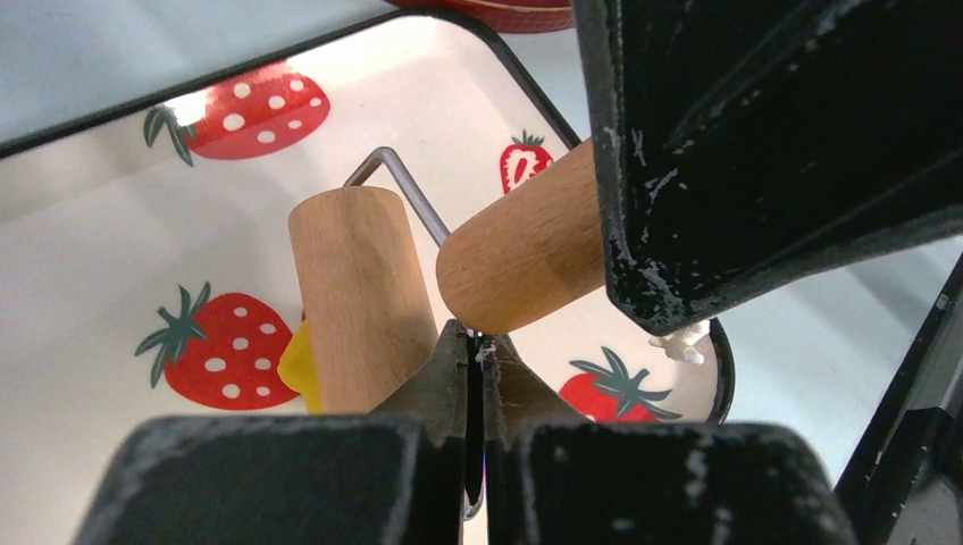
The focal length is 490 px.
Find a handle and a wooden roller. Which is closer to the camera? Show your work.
Handle: pixel (519, 263), depth ≈ 10.2 cm
Wooden roller: pixel (373, 329), depth ≈ 13.8 cm
Comparison: 10.2 < 13.8
Answer: handle
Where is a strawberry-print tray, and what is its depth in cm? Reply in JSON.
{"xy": [149, 278], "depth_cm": 19.8}
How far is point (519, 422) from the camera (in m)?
0.077
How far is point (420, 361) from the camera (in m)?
0.140
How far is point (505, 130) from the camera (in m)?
0.271
